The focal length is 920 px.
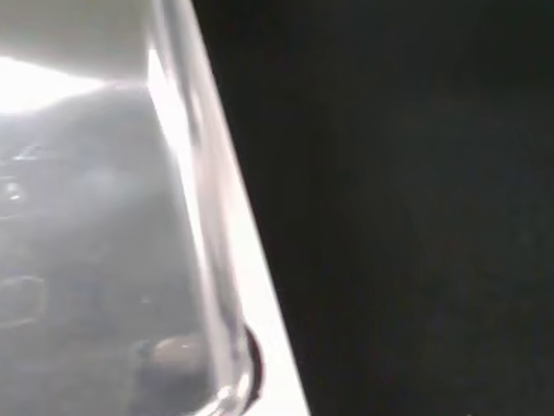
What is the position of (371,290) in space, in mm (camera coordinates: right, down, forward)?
(29, 25, 278)

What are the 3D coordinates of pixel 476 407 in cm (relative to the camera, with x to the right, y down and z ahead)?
(5.7, 5.8, 26.2)

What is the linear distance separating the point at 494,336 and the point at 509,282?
19 millimetres

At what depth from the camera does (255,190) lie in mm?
293

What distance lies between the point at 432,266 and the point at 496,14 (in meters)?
0.104

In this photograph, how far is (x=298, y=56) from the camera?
1.045ft

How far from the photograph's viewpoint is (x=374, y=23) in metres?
0.327

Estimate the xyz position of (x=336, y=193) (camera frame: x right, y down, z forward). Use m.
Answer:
(0.019, -0.005, 0.293)

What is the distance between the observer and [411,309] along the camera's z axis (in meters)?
0.275

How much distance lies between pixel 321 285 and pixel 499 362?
2.26 inches

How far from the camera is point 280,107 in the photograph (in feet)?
1.011

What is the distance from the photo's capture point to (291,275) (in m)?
0.279

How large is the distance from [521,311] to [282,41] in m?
0.123

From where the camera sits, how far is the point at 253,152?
0.299 metres

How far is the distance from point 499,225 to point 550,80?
6.2 centimetres

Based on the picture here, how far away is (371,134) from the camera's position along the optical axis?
304 mm

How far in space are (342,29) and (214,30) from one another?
0.045 metres

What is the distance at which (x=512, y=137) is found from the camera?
0.306 meters
